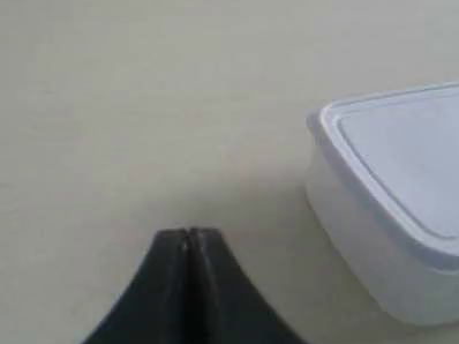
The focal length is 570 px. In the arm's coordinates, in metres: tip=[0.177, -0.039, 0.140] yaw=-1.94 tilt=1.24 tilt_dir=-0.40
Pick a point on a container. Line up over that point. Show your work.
Container: pixel (443, 191)
Where the gripper would land: below the picture
Offset right in the picture ~ 0.143 m
Offset up in the picture ~ 0.134 m
Picture right, in the arm's axes = (cos(yaw), sin(yaw)) = (cos(-1.94), sin(-1.94)) = (-0.361, -0.933)
Picture up, in the arm's axes = (-sin(yaw), cos(yaw)) = (0.933, -0.361)
Move = offset right * picture right + offset up * picture up = 0.143 * (-0.361, -0.933) + 0.134 * (0.933, -0.361) = (0.073, -0.182) m
Target = tip + move = (0.177, -0.039) + (0.073, -0.182) = (0.250, -0.221) m
Length of the move = sqrt(0.073**2 + (-0.182)**2) = 0.196 m
Lined up before the move (within 0.02 m)? 0.196 >= 0.02, so no
